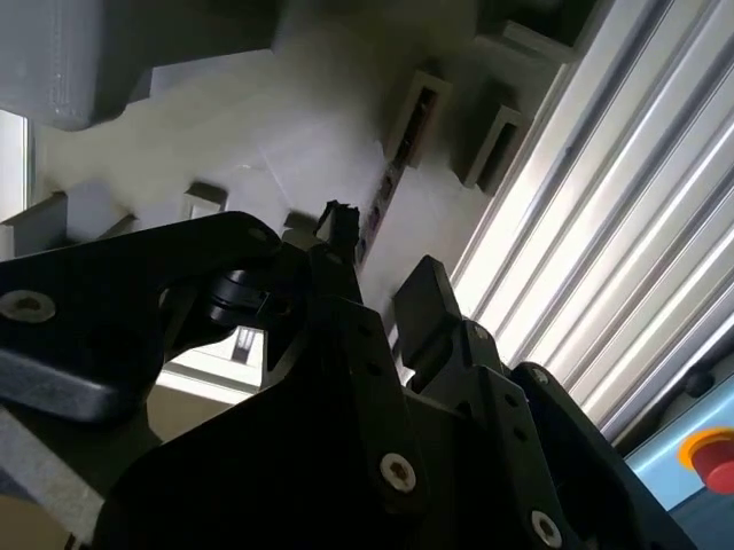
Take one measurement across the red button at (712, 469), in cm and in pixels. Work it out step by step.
Physical span ≈ 2.6 cm
Opposite edges: (712, 441), (712, 489)
Span in pixels = 489 - 441 = 48 px
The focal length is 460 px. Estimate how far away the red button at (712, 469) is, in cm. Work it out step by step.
Distance from the camera = focal length × physical span / span in pixels = 460 × 2.6 / 48 = 24.9 cm
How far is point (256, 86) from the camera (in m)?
0.193
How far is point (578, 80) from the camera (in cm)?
19.8
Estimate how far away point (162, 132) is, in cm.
20.2
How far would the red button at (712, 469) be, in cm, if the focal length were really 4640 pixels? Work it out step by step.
Distance from the camera = focal length × physical span / span in pixels = 4640 × 2.6 / 48 = 251.3 cm
